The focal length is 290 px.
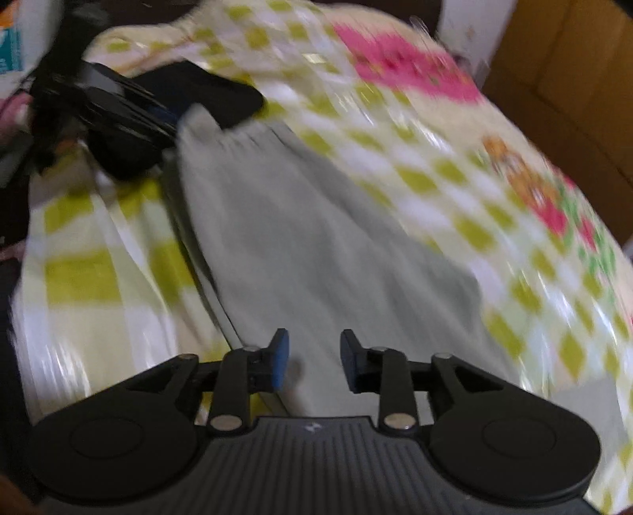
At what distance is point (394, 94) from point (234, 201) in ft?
1.547

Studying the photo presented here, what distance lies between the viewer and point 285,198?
266 millimetres

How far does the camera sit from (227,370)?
0.258 feet

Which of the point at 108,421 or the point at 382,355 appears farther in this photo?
the point at 382,355

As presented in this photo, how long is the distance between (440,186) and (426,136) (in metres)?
0.166

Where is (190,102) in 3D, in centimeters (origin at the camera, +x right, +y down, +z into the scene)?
(-16.3, -21.9, 33.1)

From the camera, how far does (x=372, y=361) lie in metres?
0.095

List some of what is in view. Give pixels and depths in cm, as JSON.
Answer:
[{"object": "pants", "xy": [316, 245], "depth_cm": 24.0}]

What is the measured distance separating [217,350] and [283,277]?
0.243 ft

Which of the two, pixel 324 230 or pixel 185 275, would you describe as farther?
pixel 324 230

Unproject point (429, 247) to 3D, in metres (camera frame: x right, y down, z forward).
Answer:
(0.120, -0.017, 0.280)

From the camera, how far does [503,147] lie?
640 mm

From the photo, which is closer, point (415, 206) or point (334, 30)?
point (415, 206)

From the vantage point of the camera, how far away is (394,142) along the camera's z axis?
44.7cm

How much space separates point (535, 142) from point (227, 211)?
2296 millimetres

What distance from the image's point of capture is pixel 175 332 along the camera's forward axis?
0.185m

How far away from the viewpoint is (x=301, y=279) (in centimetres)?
22.6

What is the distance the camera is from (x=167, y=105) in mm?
315
